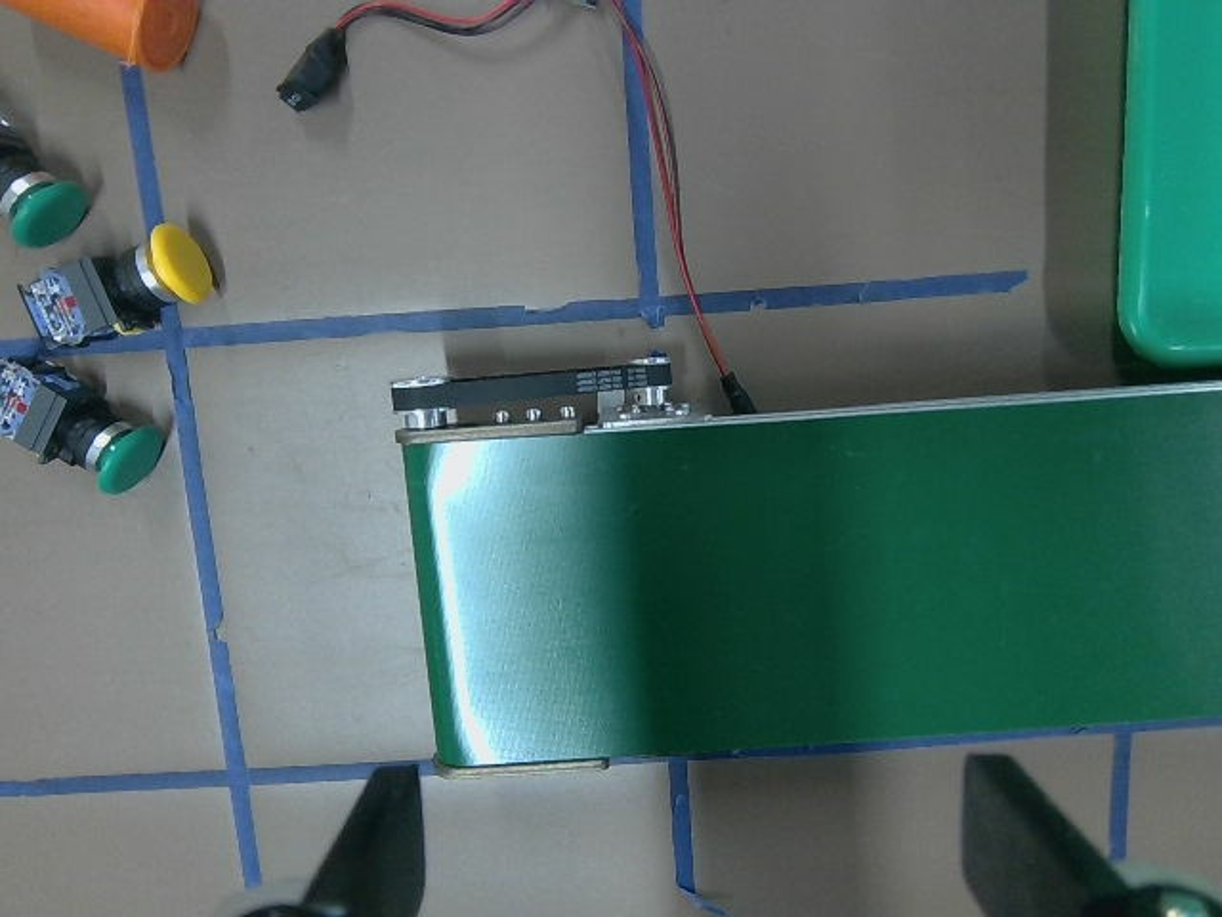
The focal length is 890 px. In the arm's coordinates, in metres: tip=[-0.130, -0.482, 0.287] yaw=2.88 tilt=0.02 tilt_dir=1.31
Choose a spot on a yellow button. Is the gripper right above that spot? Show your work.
Yellow button: at (180, 266)
Where the gripper would land: (648, 523)
Gap right in the image ≈ -0.215 m
Gap up in the image ≈ 0.119 m
Image right, in the arm's axes = (cos(yaw), sin(yaw)) = (cos(2.88), sin(2.88)) = (-0.966, 0.259)
Image up, in the arm's axes = (-sin(yaw), cos(yaw)) = (-0.259, -0.966)
Move = gap right × image right + gap up × image up = -0.215 × (-0.966, 0.259) + 0.119 × (-0.259, -0.966) = (0.177, -0.171) m
New position = tip + move = (-0.130, -0.482) + (0.177, -0.171) = (0.047, -0.653) m
Distance to move = √(0.177² + (-0.171)²) = 0.246 m
Lined up (within 0.02 m)? 0.246 ≥ 0.02, so no
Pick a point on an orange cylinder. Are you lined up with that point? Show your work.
Orange cylinder: at (149, 33)
Where the gripper would land: (648, 523)
Gap right in the image ≈ -0.214 m
Gap up in the image ≈ 0.218 m
Image right, in the arm's axes = (cos(yaw), sin(yaw)) = (cos(2.88), sin(2.88)) = (-0.966, 0.259)
Image up, in the arm's axes = (-sin(yaw), cos(yaw)) = (-0.259, -0.966)
Move = gap right × image right + gap up × image up = -0.214 × (-0.966, 0.259) + 0.218 × (-0.259, -0.966) = (0.150, -0.266) m
New position = tip + move = (-0.130, -0.482) + (0.150, -0.266) = (0.020, -0.748) m
Distance to move = √(0.150² + (-0.266)²) = 0.305 m
Lined up (within 0.02 m)? 0.305 ≥ 0.02, so no
